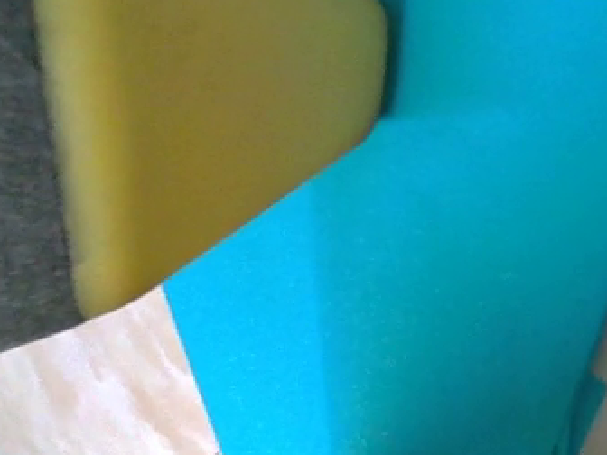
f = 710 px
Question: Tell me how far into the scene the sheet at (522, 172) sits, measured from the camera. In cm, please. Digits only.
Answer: 6.8

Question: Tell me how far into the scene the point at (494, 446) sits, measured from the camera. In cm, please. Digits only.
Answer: 7.7

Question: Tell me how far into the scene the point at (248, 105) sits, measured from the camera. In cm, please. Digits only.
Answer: 6.2

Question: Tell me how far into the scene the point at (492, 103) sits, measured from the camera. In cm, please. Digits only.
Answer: 6.9

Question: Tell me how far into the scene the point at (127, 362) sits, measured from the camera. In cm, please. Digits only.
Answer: 14.5

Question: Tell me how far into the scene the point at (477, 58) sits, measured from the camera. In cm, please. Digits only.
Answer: 6.9

